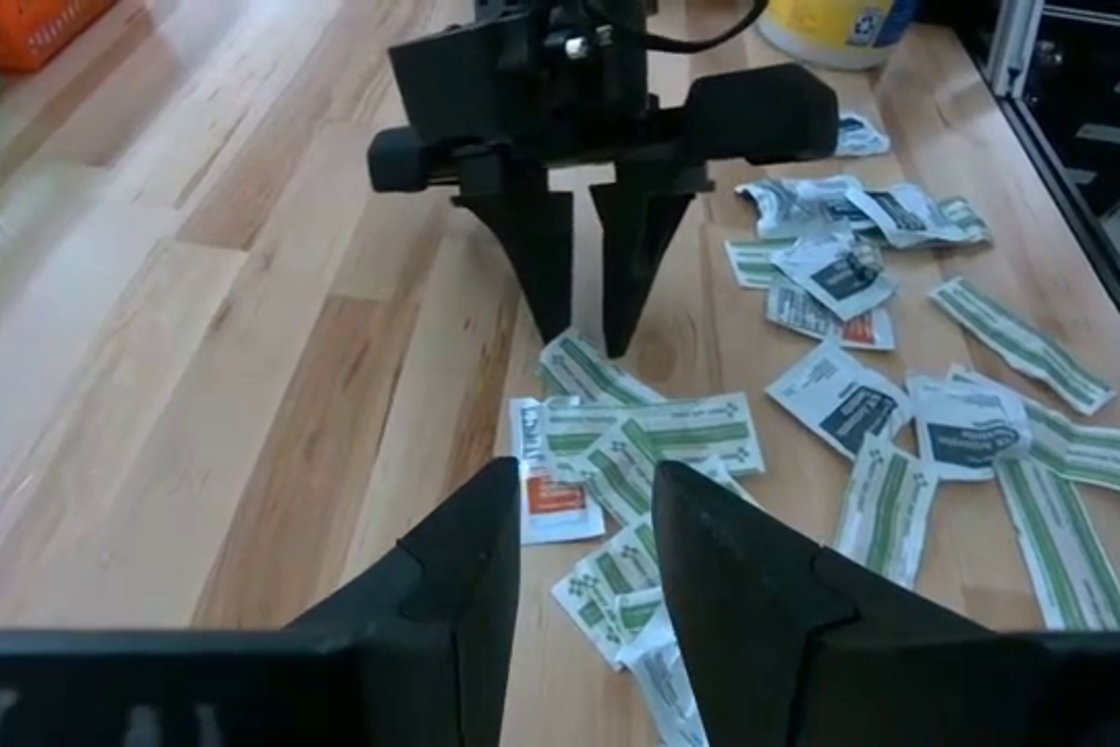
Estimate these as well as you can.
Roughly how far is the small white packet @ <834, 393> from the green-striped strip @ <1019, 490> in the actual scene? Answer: roughly 8.1 centimeters
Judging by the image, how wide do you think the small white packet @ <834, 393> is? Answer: roughly 5.0 centimeters
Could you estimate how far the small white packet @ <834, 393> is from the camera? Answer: roughly 29.6 centimeters
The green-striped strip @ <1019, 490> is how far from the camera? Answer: roughly 27.4 centimeters
